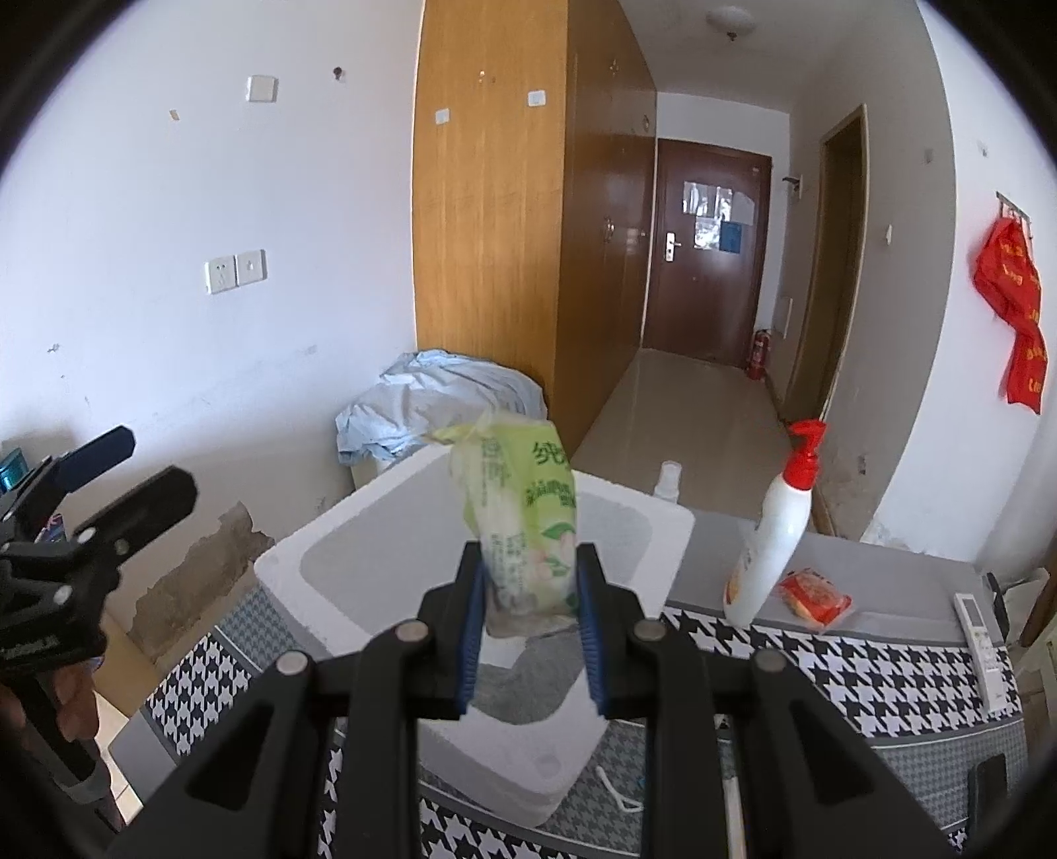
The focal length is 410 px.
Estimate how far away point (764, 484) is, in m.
1.805
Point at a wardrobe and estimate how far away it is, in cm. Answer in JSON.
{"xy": [489, 232], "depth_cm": 124.7}
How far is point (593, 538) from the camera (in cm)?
24.4
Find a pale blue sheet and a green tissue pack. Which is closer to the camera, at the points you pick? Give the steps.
Pale blue sheet: at (437, 404), depth: about 126.4 cm
Green tissue pack: at (526, 529), depth: about 11.7 cm
Comparison: 11.7 < 126.4
Answer: green tissue pack
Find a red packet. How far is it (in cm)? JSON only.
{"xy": [816, 598], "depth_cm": 31.0}
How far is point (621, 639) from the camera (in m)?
0.079
